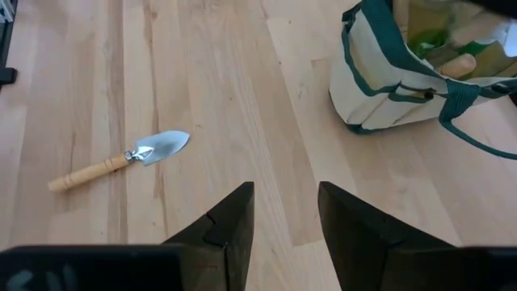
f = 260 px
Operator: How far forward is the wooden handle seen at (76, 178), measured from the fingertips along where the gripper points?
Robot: 18.7cm more.
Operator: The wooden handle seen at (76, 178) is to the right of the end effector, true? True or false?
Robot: False.
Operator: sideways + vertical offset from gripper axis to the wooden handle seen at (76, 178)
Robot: Move 23.7cm to the left and 9.2cm down.
